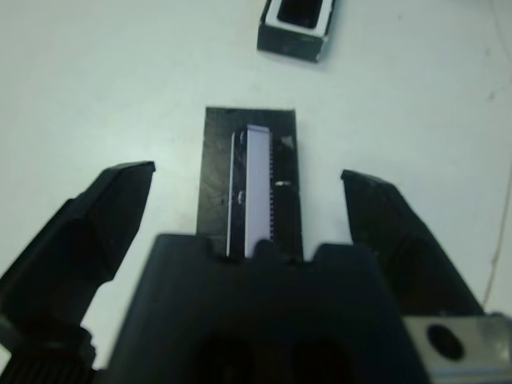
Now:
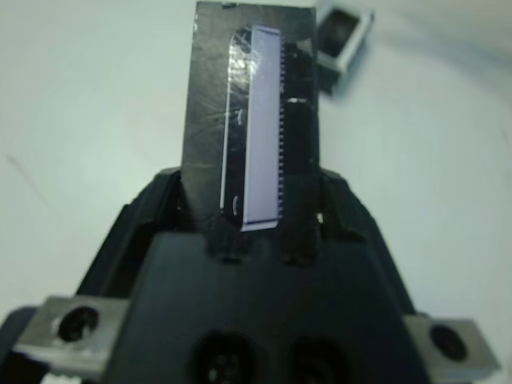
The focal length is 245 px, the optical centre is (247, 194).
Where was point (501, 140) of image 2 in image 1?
[481, 58]
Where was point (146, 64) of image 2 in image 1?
[131, 80]
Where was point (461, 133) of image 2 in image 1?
[442, 63]
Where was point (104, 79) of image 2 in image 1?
[101, 110]
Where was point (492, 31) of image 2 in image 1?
out of view
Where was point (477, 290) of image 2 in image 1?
[463, 213]
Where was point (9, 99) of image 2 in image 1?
[29, 157]
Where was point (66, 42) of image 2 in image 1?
[47, 79]
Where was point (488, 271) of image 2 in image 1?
[471, 195]
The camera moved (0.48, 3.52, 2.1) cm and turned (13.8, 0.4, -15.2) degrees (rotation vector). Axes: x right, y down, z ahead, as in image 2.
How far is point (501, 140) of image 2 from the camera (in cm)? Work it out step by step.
Match in image 1: (481, 58)
Lens distortion: too large to triangulate
Depth ≈ 19.4 cm
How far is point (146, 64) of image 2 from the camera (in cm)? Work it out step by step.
Match in image 1: (131, 80)
Lens distortion: small
With the camera's turn undone = (131, 80) rotated by (-13.8, -0.4, 15.2) degrees = (163, 121)
Parallax in y = 121 − 64 = 57 px
Pixels from centre = 121 − 194 = -73 px
Depth = (focal length × move down − pixels from centre × move ahead) ÷ parallax = (245 × 3.52 − (-73) × 2.1) ÷ 57 = (862.4 − (-153.3)) ÷ 57 = 1015.7 ÷ 57 = 17.8 cm
